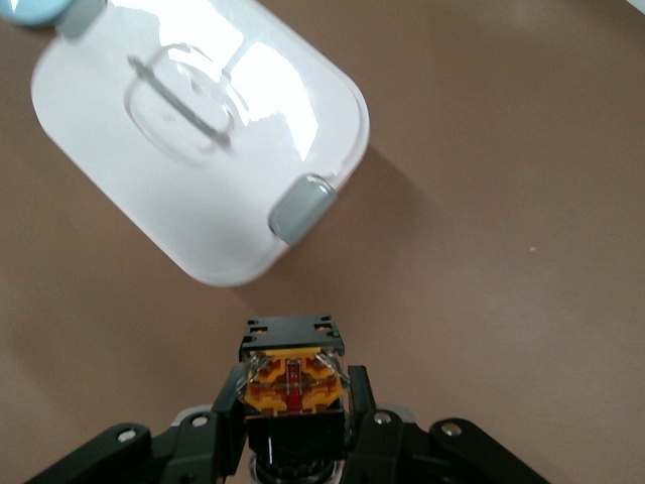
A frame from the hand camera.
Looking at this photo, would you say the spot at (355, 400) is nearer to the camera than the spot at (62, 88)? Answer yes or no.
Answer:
yes
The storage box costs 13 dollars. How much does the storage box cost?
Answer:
It costs 13 dollars.
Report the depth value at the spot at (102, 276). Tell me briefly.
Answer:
About 21.7 in.
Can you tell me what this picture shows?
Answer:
A glossy white lid or container with grey clips sits on a plain brown surface, with a black gripper holding or carrying an orange and black part at the bottom of the view.
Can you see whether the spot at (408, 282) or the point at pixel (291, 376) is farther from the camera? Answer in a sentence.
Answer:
That would be the spot at (408, 282).
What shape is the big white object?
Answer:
It is a rectangle with rounded corners.
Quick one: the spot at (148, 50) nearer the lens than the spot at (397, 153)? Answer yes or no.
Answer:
yes
